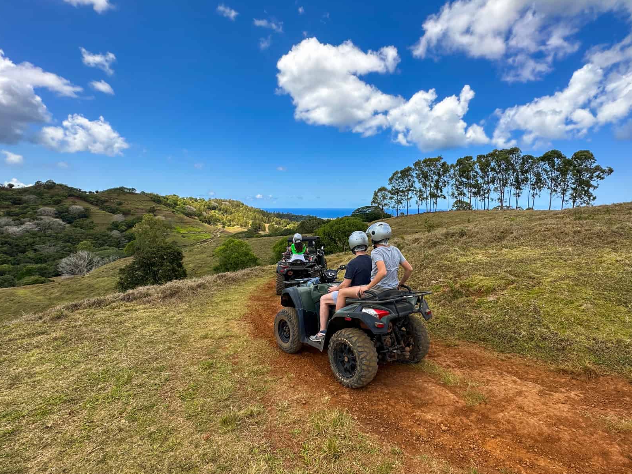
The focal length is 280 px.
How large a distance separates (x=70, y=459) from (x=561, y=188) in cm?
8077

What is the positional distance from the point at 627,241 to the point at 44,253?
111266mm

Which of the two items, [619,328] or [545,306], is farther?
[545,306]

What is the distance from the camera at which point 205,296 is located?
1059cm

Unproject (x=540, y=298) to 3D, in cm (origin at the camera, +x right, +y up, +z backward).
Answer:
(557, -153, -661)

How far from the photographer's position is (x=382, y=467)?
2942 mm

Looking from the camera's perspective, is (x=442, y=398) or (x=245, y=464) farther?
(x=442, y=398)

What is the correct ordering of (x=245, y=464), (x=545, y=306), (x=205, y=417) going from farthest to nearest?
(x=545, y=306)
(x=205, y=417)
(x=245, y=464)

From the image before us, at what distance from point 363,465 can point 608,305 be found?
6.56 m

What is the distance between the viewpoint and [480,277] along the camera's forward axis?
328 inches

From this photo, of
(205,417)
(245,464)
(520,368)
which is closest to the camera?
(245,464)

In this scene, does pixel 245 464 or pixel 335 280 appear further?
pixel 335 280

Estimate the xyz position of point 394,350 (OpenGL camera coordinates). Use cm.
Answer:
(128, -184, -443)

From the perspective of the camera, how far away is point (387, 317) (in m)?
4.09

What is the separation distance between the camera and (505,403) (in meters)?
3.88

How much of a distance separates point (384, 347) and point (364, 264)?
4.48ft

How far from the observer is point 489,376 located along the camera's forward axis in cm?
461

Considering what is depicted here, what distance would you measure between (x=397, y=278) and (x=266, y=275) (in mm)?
11498

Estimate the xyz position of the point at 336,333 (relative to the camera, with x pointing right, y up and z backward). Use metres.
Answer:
(0.36, -1.58, -4.57)

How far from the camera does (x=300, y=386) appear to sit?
185 inches

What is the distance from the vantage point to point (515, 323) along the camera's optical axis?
609 cm

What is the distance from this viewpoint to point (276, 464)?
10.1 feet

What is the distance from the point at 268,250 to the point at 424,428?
58.9 metres
